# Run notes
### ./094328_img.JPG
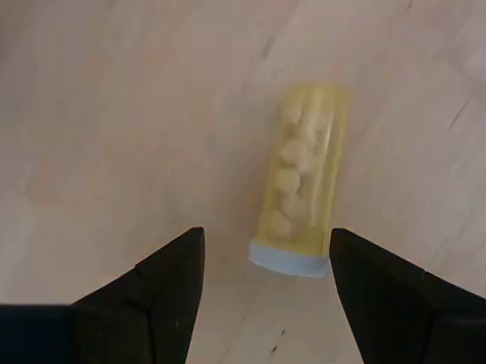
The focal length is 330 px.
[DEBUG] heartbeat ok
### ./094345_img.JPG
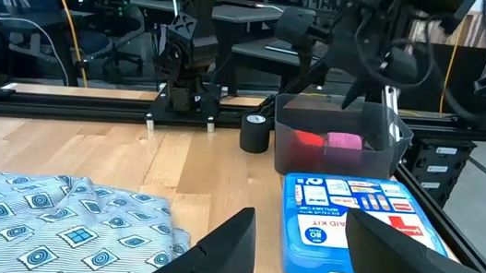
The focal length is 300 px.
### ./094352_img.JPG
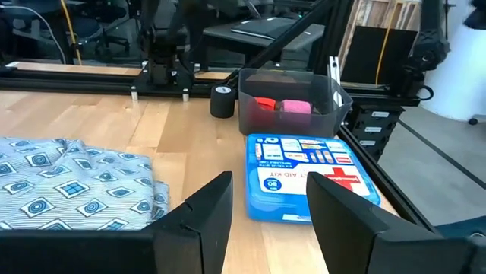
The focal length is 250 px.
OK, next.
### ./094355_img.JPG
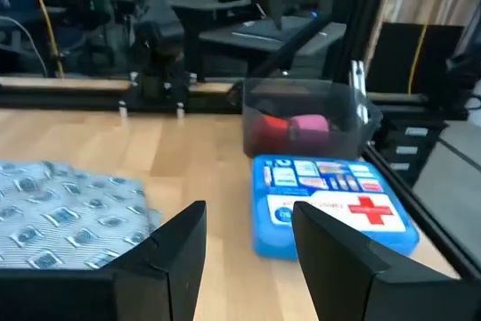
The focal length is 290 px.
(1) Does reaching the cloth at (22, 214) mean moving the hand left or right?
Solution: left
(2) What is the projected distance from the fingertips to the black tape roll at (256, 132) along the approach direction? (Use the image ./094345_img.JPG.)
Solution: 370 mm
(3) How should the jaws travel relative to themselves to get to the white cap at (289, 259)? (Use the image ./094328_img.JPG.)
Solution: right: 8 mm, down: 6 mm, back: 1 mm
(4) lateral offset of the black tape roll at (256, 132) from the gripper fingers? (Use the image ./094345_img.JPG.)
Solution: left: 34 mm
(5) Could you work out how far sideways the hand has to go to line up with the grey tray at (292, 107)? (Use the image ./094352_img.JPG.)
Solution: right: 74 mm
